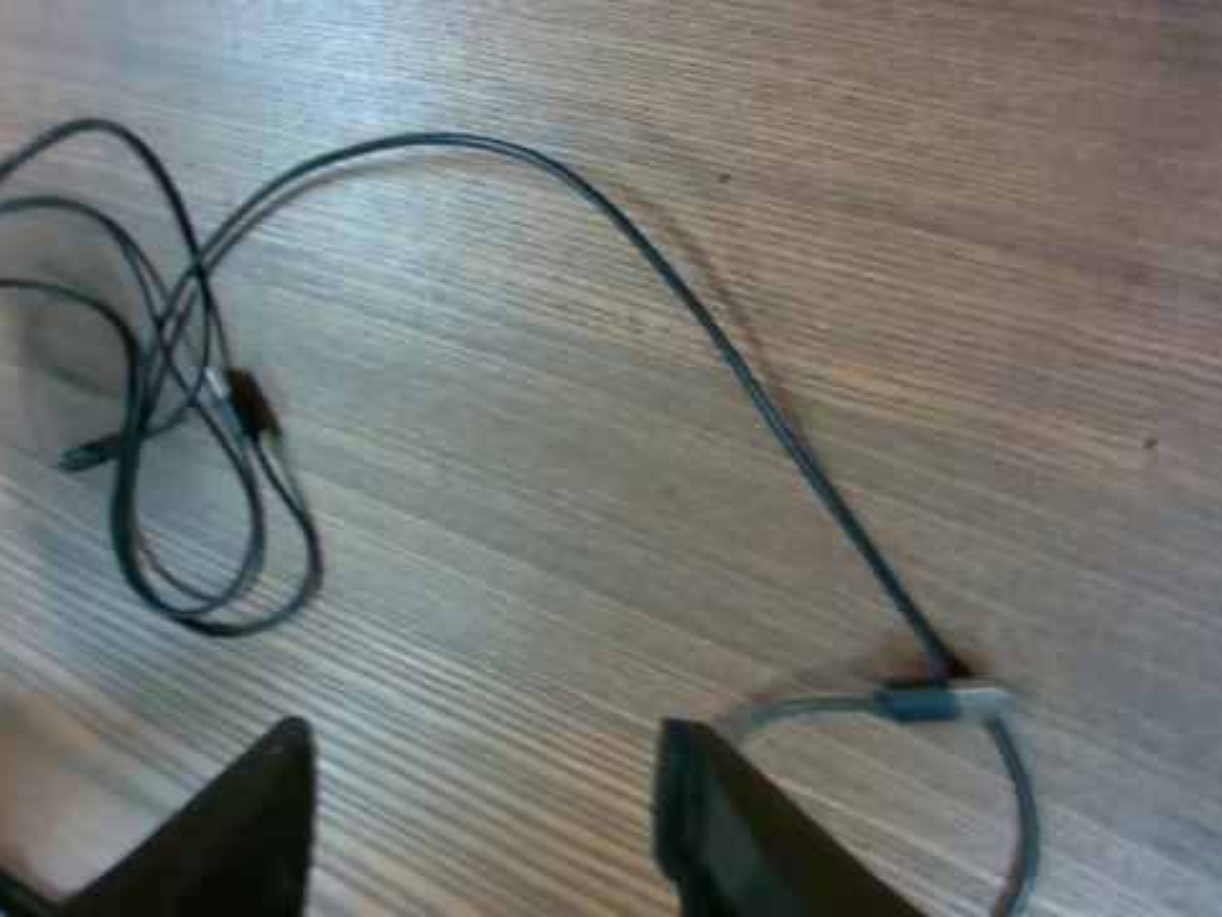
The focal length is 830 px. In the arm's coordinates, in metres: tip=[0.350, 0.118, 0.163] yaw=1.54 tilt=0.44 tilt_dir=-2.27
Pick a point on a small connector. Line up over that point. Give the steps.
Small connector: at (973, 701)
Going straight down, the gripper lands at: (695, 484)
Gap right in the picture ≈ 0.082 m
Gap up in the picture ≈ -0.057 m
Picture right, in the arm's axes = (cos(yaw), sin(yaw)) = (cos(1.54), sin(1.54)) = (0.031, 1.000)
Picture up, in the arm's axes = (-sin(yaw), cos(yaw)) = (-1.000, 0.031)
Move = gap right × picture right + gap up × picture up = 0.082 × (0.031, 1.000) + (-0.057) × (-1.000, 0.031) = (0.060, 0.080) m
New position = tip + move = (0.350, 0.118) + (0.060, 0.080) = (0.410, 0.198) m
Distance to move = √(0.060² + 0.080²) = 0.100 m
Lined up already (within 0.02 m)? 0.100 ≥ 0.02, so no
